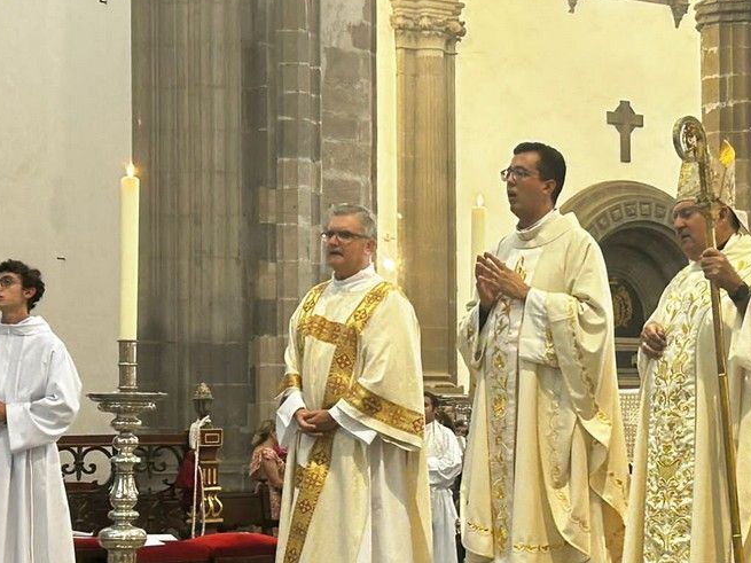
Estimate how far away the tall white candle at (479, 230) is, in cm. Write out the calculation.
Edge pixels: (479, 195), (478, 256)
Physical size: about 21.4 cm
Apparent size = sqrt((479 - 478)^2 + (256 - 195)^2) = 61 px
Focal length: about 2050 px
Depth = focal length * physical size / apparent size = 2050 * 21.4 / 61 = 719.2 cm
